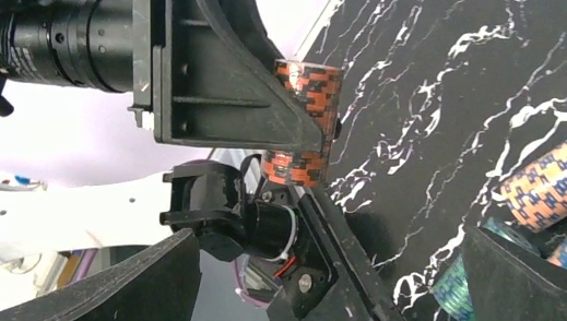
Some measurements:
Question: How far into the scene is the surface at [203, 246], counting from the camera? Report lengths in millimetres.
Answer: ~470 millimetres

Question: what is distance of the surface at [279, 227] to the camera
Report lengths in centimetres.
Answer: ~51.3 centimetres

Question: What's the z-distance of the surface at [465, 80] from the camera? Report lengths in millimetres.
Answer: ~403 millimetres

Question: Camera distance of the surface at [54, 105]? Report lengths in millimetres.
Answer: ~715 millimetres

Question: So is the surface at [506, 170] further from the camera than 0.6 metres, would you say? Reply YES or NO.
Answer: NO

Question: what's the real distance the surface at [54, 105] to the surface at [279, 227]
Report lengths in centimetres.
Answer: ~40.7 centimetres

